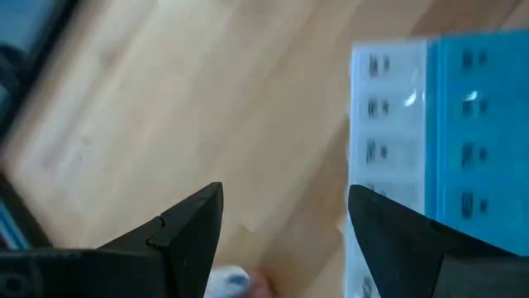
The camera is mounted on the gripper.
- Please give the horizontal and the vertical move that line up the jaws with the strip at pixel [437, 108]. In meters, please. Just the number. Count right and down as positive.
= (+0.088, -0.027)
- What's the depth to the strip at pixel [437, 108]? In meters, please. Just the number.
= 0.152
